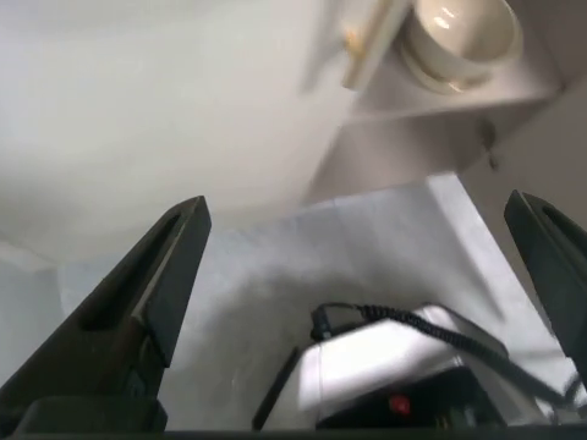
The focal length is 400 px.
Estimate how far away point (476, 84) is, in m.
0.51
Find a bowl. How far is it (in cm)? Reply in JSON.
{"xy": [460, 40], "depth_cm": 52.0}
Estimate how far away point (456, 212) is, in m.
0.93
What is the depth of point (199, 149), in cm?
36.8
